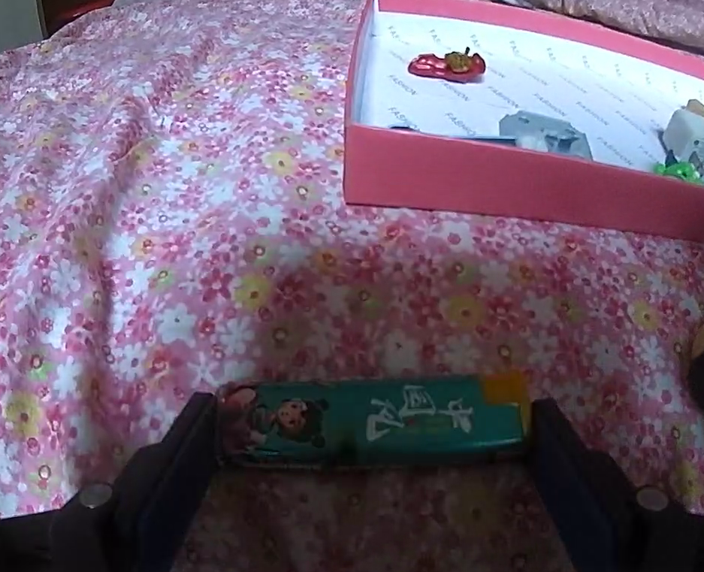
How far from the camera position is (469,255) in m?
0.151

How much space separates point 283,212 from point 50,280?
0.084m

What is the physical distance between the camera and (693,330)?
0.432 ft

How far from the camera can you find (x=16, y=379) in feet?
0.346

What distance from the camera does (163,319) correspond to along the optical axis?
0.435 feet

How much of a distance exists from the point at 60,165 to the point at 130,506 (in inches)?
6.54

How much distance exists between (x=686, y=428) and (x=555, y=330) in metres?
0.055

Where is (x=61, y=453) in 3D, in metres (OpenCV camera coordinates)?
(-0.078, 0.045, 0.099)

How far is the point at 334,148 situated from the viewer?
187 mm

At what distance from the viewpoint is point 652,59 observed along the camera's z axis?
246mm

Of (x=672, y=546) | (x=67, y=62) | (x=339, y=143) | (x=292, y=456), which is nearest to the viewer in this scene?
(x=672, y=546)

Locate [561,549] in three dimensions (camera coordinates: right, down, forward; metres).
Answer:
(0.050, 0.065, 0.090)

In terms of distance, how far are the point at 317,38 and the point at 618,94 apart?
0.199m

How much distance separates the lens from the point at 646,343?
0.129 meters

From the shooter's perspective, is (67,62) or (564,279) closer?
(564,279)

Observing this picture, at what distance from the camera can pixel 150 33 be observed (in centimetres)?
33.0

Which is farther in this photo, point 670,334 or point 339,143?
point 339,143

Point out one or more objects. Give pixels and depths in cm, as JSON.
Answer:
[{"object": "pink flowered bedspread", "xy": [104, 217], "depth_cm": 15.3}, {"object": "green tin case", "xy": [371, 421], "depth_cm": 10.6}]
